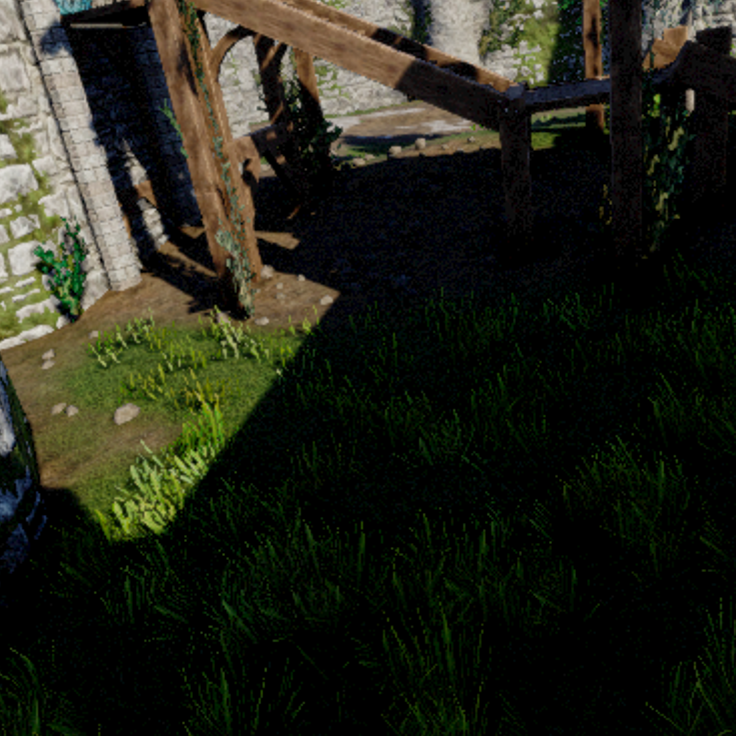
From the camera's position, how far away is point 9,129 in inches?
407

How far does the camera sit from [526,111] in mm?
9724

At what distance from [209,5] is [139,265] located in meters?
5.62

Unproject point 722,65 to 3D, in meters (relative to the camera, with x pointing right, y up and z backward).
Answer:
(4.82, 4.16, -8.70)

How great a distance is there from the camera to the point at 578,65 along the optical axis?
32.2 m

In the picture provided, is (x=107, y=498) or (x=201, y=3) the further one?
(x=201, y=3)

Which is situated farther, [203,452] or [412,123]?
[412,123]

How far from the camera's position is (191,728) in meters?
4.04

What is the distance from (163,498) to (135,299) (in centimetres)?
746

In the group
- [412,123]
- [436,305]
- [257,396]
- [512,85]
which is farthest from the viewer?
[412,123]

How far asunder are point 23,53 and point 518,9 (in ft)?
91.3

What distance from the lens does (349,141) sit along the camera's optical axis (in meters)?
24.8

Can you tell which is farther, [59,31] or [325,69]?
[325,69]

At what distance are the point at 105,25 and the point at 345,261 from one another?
280 inches

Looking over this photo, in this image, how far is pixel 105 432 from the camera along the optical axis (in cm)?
763

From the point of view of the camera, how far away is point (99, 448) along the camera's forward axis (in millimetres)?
7306

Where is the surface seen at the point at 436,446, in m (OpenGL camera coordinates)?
(0.62, -0.71, -6.17)

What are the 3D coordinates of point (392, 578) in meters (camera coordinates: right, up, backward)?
(0.16, -1.53, -4.89)

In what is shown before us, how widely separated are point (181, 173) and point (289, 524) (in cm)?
1161

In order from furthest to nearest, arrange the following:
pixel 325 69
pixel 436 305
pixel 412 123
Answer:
pixel 325 69 → pixel 412 123 → pixel 436 305

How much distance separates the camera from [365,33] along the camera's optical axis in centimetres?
1221

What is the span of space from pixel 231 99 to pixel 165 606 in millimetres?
20838

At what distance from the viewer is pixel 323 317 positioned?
990 cm
